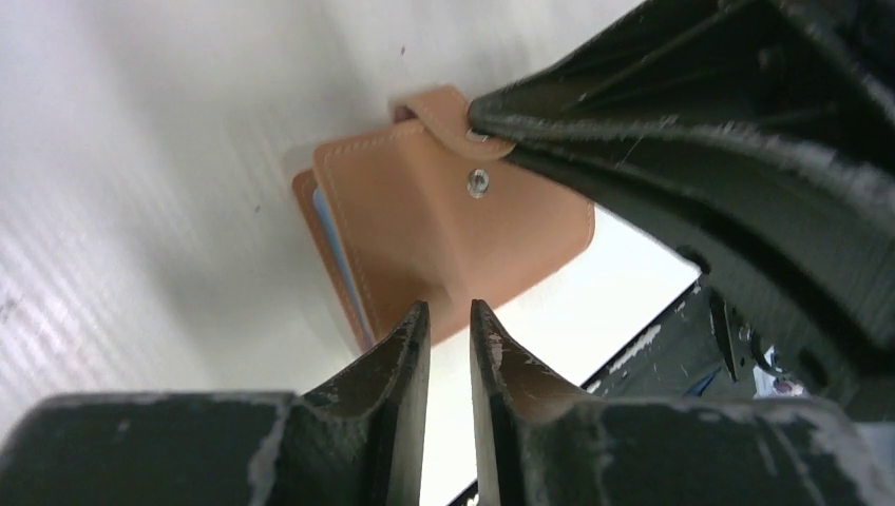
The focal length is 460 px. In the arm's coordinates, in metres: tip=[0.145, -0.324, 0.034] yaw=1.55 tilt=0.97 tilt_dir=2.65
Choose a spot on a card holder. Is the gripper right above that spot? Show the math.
Card holder: pixel (443, 227)
Where the gripper would land: (410, 300)
Gap right in the picture ≈ 0.002 m
Gap up in the picture ≈ 0.028 m
Picture right, in the arm's axes = (cos(yaw), sin(yaw)) = (cos(1.55), sin(1.55)) = (0.021, 1.000)
Picture up, in the arm's axes = (-sin(yaw), cos(yaw)) = (-1.000, 0.021)
Move = gap right × picture right + gap up × picture up = 0.002 × (0.021, 1.000) + 0.028 × (-1.000, 0.021) = (-0.028, 0.003) m
New position = tip + move = (0.145, -0.324) + (-0.028, 0.003) = (0.117, -0.321) m
Length of the move = √((-0.028)² + 0.003²) = 0.028 m
Lined up (within 0.02 m)? 0.028 ≥ 0.02, so no
